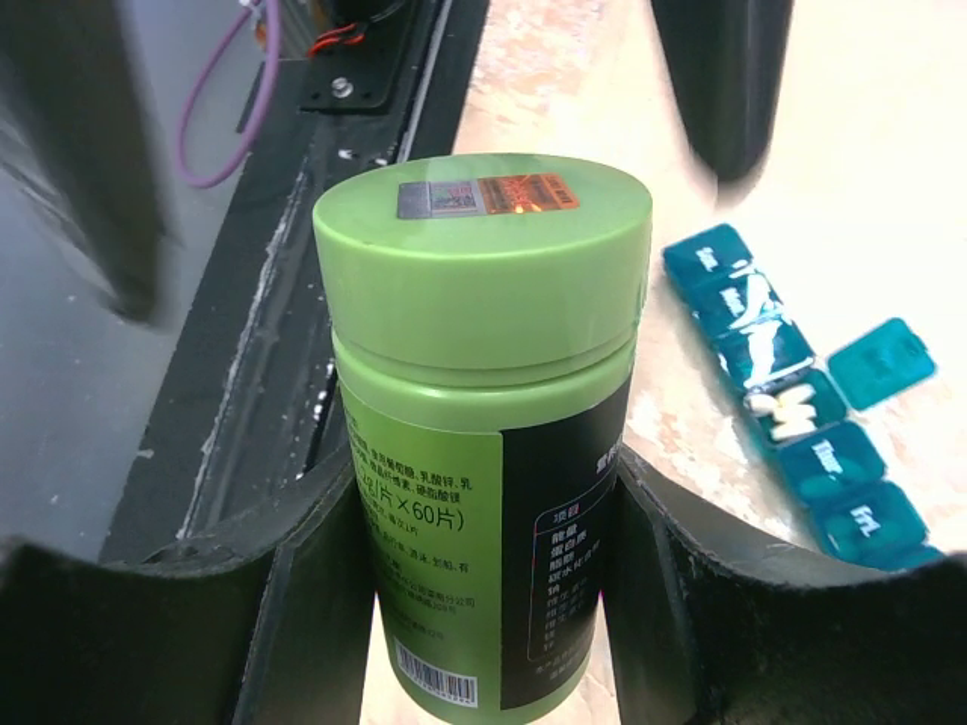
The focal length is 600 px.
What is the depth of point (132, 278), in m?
0.084
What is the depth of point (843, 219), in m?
0.316
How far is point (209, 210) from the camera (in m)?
0.407
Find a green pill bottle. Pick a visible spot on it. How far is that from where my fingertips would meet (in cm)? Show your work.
Where the fingertips would meet: at (489, 443), depth: about 14.9 cm
Green pill bottle: at (485, 275), depth: about 6.8 cm
Ahead = object depth - fingertip depth = 6.8 - 14.9 = -8.1 cm
Right of the fingertips: about 0.0 cm
Down from the fingertips: about -2.9 cm
Total distance = sqrt(ahead^2 + right^2 + down^2) = sqrt((-8.1)^2 + 0.0^2 + (-2.9)^2) = 8.6 cm
